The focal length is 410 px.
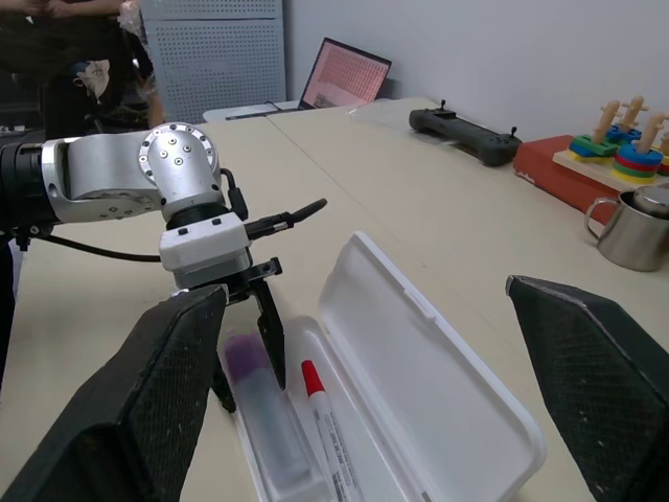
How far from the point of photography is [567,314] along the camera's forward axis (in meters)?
0.078

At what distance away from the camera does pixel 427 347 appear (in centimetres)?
25.7

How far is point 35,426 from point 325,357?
8.51 inches

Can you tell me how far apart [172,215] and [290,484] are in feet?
0.634

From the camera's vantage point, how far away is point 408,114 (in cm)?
85.7

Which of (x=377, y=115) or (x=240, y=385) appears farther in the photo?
(x=377, y=115)

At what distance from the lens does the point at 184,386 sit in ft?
0.243

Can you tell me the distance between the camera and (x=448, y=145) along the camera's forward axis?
2.458 feet

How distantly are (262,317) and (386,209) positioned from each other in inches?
12.07

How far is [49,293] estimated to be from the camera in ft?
1.299

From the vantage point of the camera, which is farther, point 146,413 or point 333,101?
point 333,101

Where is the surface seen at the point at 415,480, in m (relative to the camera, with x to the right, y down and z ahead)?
(0.055, 0.145, 0.260)

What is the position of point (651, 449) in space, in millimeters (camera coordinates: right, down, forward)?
(48, 29, 61)

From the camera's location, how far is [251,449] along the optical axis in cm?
27.7

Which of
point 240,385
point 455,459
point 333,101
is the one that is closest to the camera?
point 455,459

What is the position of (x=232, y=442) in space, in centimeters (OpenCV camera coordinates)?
(-6.6, 13.1, 28.1)

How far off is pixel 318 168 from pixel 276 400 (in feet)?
1.391

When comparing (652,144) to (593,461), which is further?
(652,144)

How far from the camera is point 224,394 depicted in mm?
292

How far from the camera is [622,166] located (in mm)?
513

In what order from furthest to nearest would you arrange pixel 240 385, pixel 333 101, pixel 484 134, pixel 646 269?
pixel 333 101 > pixel 484 134 > pixel 646 269 > pixel 240 385

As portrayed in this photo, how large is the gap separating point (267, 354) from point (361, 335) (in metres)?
0.077

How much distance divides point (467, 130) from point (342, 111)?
0.270m
